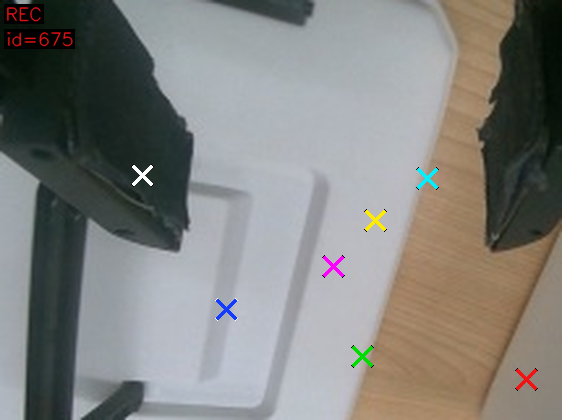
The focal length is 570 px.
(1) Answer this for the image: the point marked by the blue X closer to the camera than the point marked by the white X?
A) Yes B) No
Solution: B) No
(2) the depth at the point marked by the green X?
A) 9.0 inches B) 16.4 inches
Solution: A) 9.0 inches
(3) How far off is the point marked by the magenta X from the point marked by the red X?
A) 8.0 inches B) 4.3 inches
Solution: B) 4.3 inches
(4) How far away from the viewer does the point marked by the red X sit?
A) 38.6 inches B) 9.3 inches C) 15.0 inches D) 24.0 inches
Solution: B) 9.3 inches
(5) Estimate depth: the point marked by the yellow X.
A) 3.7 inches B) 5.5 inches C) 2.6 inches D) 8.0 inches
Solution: D) 8.0 inches
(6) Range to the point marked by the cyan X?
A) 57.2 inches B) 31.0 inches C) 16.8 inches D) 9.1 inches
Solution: D) 9.1 inches
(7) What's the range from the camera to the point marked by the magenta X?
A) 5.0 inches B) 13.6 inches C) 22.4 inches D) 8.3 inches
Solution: D) 8.3 inches
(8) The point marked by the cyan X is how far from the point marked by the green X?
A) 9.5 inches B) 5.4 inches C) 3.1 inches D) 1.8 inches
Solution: C) 3.1 inches
